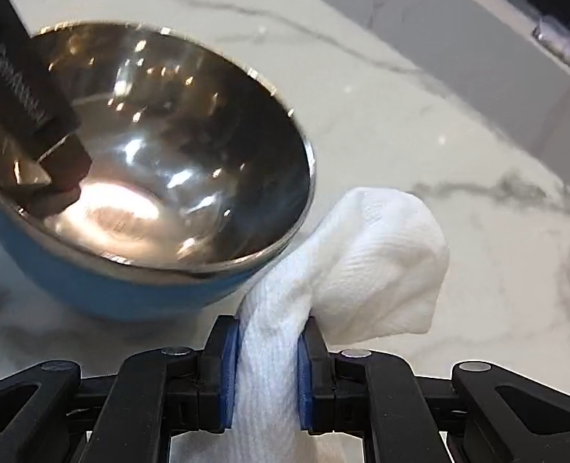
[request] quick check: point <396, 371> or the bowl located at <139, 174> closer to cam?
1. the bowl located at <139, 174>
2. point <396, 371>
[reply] 2
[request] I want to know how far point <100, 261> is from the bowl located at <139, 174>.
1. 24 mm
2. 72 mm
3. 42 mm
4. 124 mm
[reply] 2
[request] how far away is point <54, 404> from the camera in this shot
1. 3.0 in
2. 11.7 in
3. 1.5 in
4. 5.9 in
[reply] 1
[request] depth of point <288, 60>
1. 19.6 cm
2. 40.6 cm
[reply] 2
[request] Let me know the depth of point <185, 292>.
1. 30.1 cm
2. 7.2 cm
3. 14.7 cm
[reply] 3
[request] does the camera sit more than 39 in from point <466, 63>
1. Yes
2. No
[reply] 1
